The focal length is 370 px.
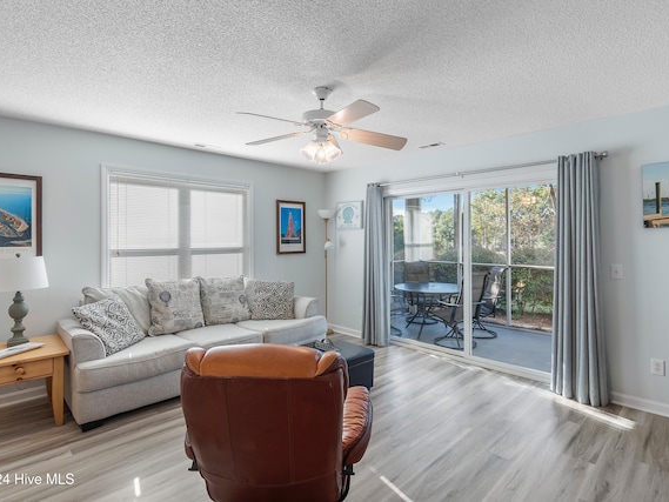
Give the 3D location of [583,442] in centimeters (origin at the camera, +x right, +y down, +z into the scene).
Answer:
(168, 129, 244)

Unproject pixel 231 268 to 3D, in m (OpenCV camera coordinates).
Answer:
(-1.29, 0.22, 4.64)

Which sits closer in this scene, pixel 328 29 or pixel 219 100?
pixel 328 29

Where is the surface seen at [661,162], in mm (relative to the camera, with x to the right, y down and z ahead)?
(2541, -685, 2793)

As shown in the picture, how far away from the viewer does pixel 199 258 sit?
171 inches

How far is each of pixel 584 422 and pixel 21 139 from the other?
5.08 metres

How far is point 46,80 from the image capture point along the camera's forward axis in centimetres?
242

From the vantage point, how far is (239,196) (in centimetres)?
471

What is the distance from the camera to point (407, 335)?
4825 millimetres

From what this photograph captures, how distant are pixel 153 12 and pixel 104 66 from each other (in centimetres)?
75

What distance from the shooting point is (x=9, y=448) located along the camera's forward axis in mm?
2476

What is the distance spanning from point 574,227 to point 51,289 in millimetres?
4628

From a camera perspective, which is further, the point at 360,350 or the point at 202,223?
the point at 202,223

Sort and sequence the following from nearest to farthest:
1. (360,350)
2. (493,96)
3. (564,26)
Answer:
(564,26) < (493,96) < (360,350)

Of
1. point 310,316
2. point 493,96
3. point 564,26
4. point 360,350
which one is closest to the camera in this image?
point 564,26

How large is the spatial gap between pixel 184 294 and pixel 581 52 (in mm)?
3722

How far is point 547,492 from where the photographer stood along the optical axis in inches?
77.4

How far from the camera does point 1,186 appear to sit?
310 centimetres

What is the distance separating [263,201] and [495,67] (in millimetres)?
3351

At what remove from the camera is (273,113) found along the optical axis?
3027 mm

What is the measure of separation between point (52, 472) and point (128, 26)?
8.32 feet

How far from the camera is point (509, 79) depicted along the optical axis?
2365 millimetres
